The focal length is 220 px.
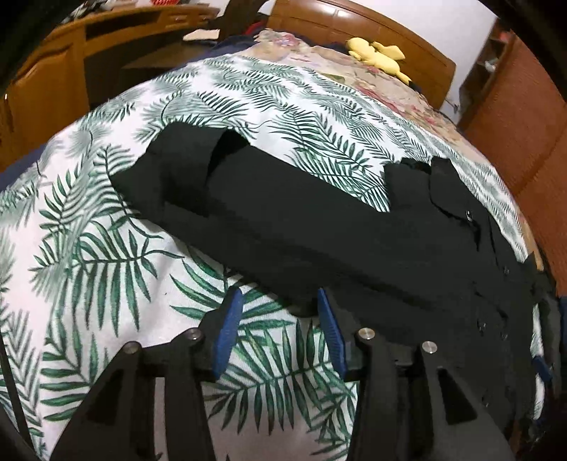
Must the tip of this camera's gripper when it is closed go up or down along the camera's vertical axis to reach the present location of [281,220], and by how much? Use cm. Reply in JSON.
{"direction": "up", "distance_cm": 4.5}

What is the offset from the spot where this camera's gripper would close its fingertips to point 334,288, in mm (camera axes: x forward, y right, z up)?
(0, 33, 2)

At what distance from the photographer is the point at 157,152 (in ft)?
0.408

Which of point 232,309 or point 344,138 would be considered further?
point 344,138

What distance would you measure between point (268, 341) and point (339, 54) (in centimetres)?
141.4

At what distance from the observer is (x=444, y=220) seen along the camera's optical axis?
22.7 centimetres

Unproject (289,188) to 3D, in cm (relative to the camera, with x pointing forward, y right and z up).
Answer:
(14.6, 0.5, 3.3)

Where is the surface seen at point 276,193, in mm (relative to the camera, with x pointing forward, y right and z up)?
(141, -3, 28)

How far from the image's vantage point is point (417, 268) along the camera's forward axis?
0.154 meters

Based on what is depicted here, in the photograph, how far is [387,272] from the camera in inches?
5.55

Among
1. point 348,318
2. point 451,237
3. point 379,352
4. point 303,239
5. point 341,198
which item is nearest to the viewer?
point 379,352

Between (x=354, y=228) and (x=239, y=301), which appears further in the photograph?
(x=354, y=228)

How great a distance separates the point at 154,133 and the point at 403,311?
29.0 centimetres

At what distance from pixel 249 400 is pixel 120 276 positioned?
0.101 meters

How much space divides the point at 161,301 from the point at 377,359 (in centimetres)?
11.2

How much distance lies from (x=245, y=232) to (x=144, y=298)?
7.2cm

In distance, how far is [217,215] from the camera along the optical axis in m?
0.126

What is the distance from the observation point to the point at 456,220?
0.248m

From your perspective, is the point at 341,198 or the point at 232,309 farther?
the point at 341,198

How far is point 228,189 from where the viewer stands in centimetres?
13.0

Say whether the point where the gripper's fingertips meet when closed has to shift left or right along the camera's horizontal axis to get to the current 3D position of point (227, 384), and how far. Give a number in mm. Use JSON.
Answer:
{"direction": "left", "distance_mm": 29}

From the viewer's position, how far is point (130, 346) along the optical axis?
2.38 inches

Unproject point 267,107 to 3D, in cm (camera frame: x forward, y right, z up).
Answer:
(26.8, -2.1, 18.1)

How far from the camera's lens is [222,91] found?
0.286 m

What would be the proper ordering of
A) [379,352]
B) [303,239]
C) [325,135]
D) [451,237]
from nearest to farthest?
[379,352], [303,239], [451,237], [325,135]

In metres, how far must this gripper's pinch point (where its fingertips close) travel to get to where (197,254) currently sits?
0.059

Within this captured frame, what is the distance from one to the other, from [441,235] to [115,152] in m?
0.355
